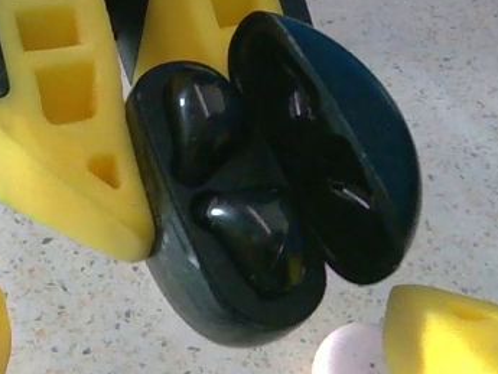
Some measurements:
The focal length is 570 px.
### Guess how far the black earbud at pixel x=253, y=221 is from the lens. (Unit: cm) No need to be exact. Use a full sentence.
Along the camera's viewing axis, the black earbud at pixel x=253, y=221 is 8 centimetres out.

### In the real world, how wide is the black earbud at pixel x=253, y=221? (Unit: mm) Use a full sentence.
The black earbud at pixel x=253, y=221 is roughly 17 millimetres across.

